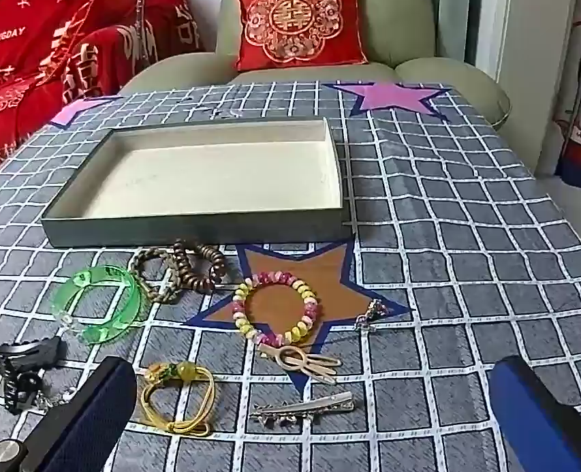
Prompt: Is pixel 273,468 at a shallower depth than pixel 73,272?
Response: Yes.

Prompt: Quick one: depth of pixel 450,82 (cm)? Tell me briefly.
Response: 92.2 cm.

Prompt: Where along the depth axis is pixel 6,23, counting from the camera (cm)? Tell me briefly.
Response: Looks like 146.8 cm.

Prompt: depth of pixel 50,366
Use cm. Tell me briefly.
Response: Roughly 26.4 cm.

